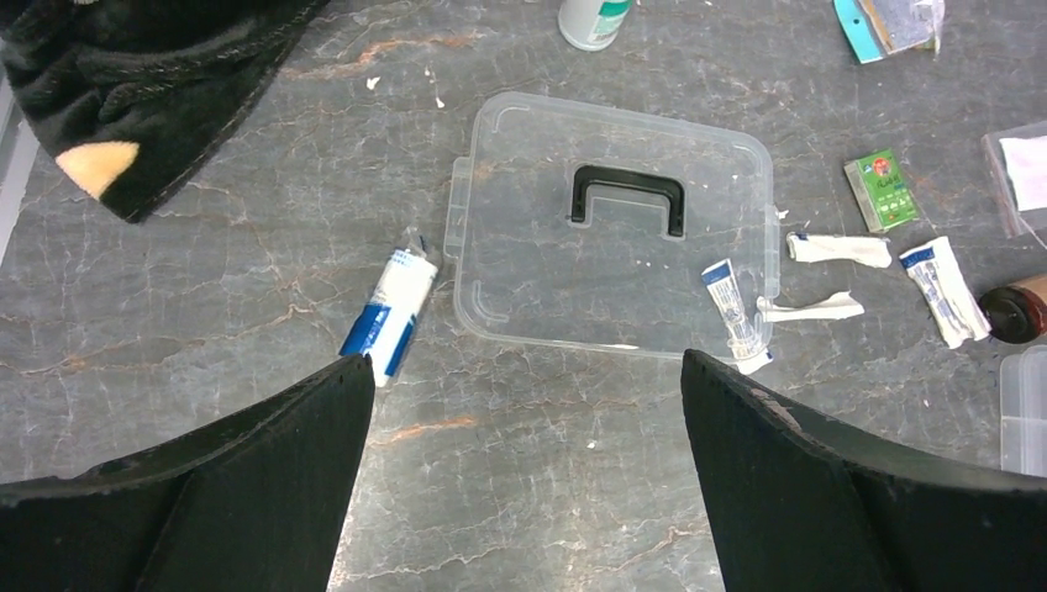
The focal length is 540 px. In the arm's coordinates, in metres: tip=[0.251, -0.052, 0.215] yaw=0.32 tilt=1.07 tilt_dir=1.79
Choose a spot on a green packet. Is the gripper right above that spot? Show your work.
Green packet: at (878, 184)
Going straight down, the gripper lands at: (473, 380)
Offset right in the image ≈ 0.303 m
Offset up in the image ≈ 0.146 m
Image right, in the arm's axes = (cos(yaw), sin(yaw)) = (cos(0.32), sin(0.32)) = (0.949, 0.315)
Image up, in the arm's axes = (-sin(yaw), cos(yaw)) = (-0.315, 0.949)
Move = offset right × image right + offset up × image up = 0.303 × (0.949, 0.315) + 0.146 × (-0.315, 0.949) = (0.242, 0.234) m
Target = tip + move = (0.251, -0.052) + (0.242, 0.234) = (0.493, 0.182) m
Length of the move = √(0.242² + 0.234²) = 0.337 m
Lined up (within 0.02 m)? 0.337 ≥ 0.02, so no
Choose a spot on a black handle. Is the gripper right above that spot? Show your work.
Black handle: at (590, 175)
Going straight down, the gripper lands at: (473, 380)
Offset right in the image ≈ 0.074 m
Offset up in the image ≈ 0.135 m
Image right, in the arm's axes = (cos(yaw), sin(yaw)) = (cos(0.32), sin(0.32)) = (0.949, 0.315)
Image up, in the arm's axes = (-sin(yaw), cos(yaw)) = (-0.315, 0.949)
Move = offset right × image right + offset up × image up = 0.074 × (0.949, 0.315) + 0.135 × (-0.315, 0.949) = (0.028, 0.151) m
Target = tip + move = (0.251, -0.052) + (0.028, 0.151) = (0.279, 0.099) m
Length of the move = √(0.028² + 0.151²) = 0.154 m
Lined up (within 0.02 m)? 0.154 ≥ 0.02, so no
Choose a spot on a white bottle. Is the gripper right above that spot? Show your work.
White bottle: at (587, 37)
Going straight down, the gripper lands at: (473, 380)
Offset right in the image ≈ 0.076 m
Offset up in the image ≈ 0.243 m
Image right, in the arm's axes = (cos(yaw), sin(yaw)) = (cos(0.32), sin(0.32)) = (0.949, 0.315)
Image up, in the arm's axes = (-sin(yaw), cos(yaw)) = (-0.315, 0.949)
Move = offset right × image right + offset up × image up = 0.076 × (0.949, 0.315) + 0.243 × (-0.315, 0.949) = (-0.004, 0.255) m
Target = tip + move = (0.251, -0.052) + (-0.004, 0.255) = (0.247, 0.203) m
Length of the move = √((-0.004)² + 0.255²) = 0.255 m
Lined up (within 0.02 m)? 0.255 ≥ 0.02, so no
